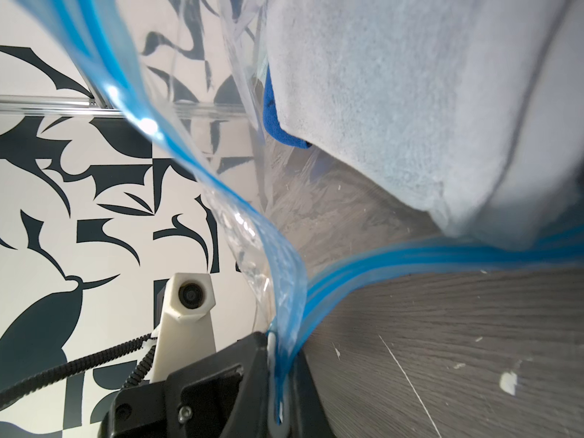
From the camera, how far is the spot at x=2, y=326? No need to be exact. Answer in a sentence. I'd say 20 in.
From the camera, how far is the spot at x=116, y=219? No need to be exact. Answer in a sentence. I'd say 25 in.
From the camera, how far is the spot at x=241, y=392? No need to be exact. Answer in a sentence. I'd say 3 in.
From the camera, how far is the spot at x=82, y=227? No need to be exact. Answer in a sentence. I'd say 23 in.
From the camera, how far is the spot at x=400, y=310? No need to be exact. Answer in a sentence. I'd say 7 in.
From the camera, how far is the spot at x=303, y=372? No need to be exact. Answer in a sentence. I'd say 3 in.
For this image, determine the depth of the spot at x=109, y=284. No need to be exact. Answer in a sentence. It's 23 in away.
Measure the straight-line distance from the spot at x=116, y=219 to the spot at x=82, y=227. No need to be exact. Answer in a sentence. I'd say 3 in.
